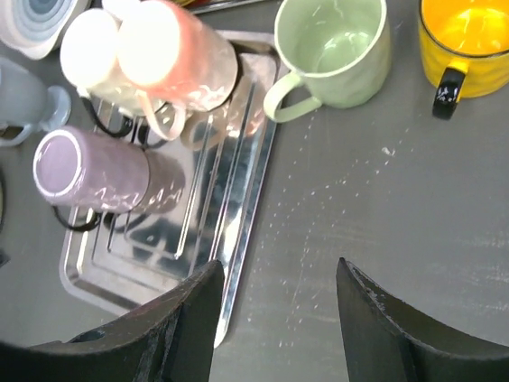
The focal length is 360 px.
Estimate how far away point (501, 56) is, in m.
0.230
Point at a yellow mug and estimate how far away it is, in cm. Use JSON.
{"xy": [476, 42], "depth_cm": 31.1}
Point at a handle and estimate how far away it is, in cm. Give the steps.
Position in the image: (448, 95)
Edge pixels: (438, 87), (461, 93)
Size in the image = √((461 - 438)² + (93 - 87)²) = 24 px
Physical size ≈ 1.6 cm
Depth = focal length · physical size / size in the image = 360 · 1.6 / 24 = 24.0 cm
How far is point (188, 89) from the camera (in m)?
0.344
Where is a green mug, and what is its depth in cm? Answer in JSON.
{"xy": [334, 42], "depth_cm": 34.2}
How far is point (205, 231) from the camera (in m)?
0.398
